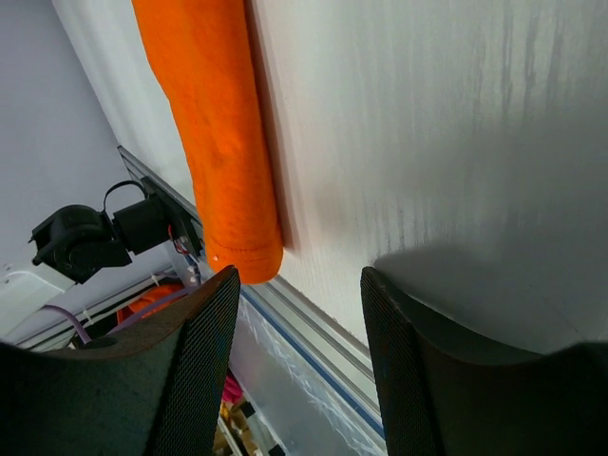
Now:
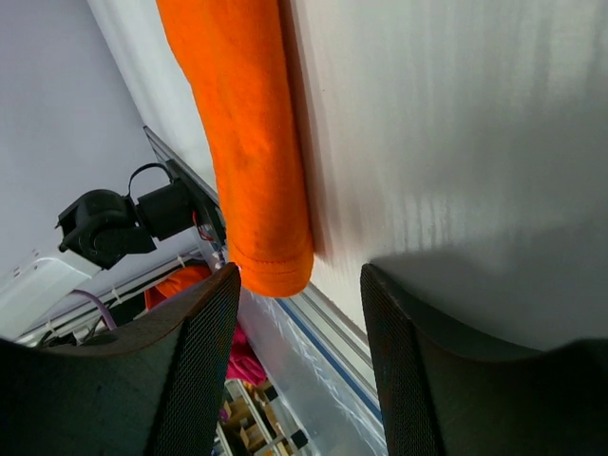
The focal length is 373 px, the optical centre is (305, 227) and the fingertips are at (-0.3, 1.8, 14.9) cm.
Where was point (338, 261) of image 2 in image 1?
[305, 252]
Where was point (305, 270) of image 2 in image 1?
[275, 258]
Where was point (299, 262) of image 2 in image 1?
[270, 250]
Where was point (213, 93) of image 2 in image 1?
[191, 104]
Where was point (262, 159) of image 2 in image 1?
[236, 156]
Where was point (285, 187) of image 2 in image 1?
[256, 181]
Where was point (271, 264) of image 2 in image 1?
[244, 252]
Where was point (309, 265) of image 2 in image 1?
[278, 255]
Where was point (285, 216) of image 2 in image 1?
[256, 207]
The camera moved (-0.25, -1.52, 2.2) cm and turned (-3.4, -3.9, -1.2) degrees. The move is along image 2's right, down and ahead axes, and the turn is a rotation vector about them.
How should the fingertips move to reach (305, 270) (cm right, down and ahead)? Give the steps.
Match in image 1: (275, 258)
Lens distortion: small
Without the rotation = (275, 258) rotated by (3.4, 3.9, 1.2) degrees = (300, 235)
Shift in y = 235 − 270 = -35 px
Pixels from centre = 235 − 227 = 8 px
Depth = (focal length × move down − pixels from centre × move ahead) / shift = (373 × (-1.52) − 8 × 2.2) / (-35) = (-566.96 − 17.6) / (-35) = -584.56 / (-35) = 16.7 cm
Right of the camera = (x − centre x) × depth / focal length = (305 − 305) × 16.7 / 373 = 0.0 cm
Down from the camera = (y − centre y) × depth / focal length = (270 − 227) × 16.7 / 373 = 1.9 cm
Offset = (right, down, depth) − fingertips = (0.0, 1.9, 16.7) − (-0.3, 1.8, 14.9) = (0.3, 0.1, 1.8) cm
Between the fingers? maybe
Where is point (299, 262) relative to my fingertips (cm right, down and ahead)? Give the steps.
Match in image 1: (270, 250)
Lens distortion: small
Without the rotation = (270, 250) rotated by (3.4, 3.9, 1.2) degrees = (295, 227)
Shift in y = 227 − 262 = -35 px
Pixels from centre = 227 − 227 = 0 px
Depth = (focal length × move down − pixels from centre × move ahead) / shift = (373 × (-1.52) − 0 × 2.2) / (-35) = (-566.96 − 0) / (-35) = -566.96 / (-35) = 16.2 cm
Right of the camera = (x − centre x) × depth / focal length = (299 − 305) × 16.2 / 373 = -0.3 cm
Down from the camera = (y − centre y) × depth / focal length = (262 − 227) × 16.2 / 373 = 1.5 cm
Offset = (right, down, depth) − fingertips = (-0.3, 1.5, 16.2) − (-0.3, 1.8, 14.9) = (0.0, -0.3, 1.3) cm
Between the fingers? maybe
